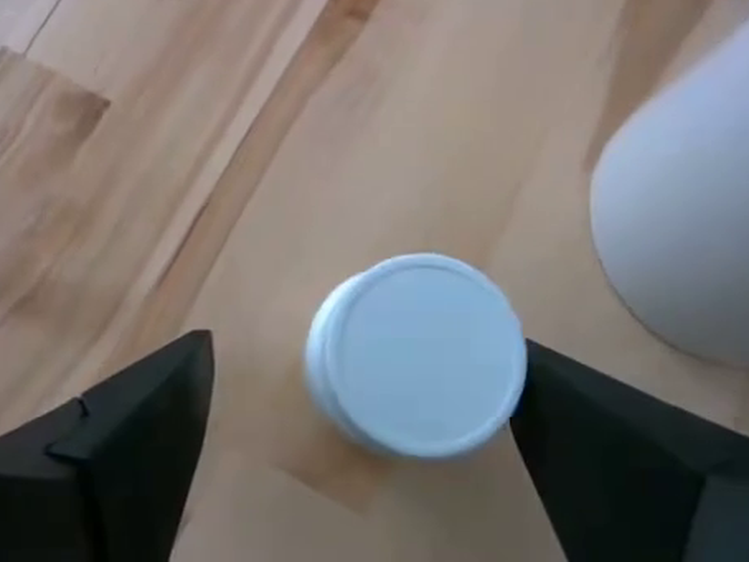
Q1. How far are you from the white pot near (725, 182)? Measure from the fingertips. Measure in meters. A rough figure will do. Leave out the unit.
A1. 0.09

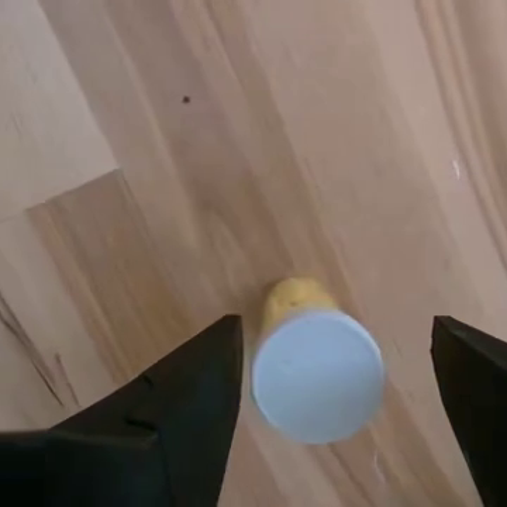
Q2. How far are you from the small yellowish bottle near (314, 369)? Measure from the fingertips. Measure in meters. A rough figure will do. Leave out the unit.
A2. 0.02

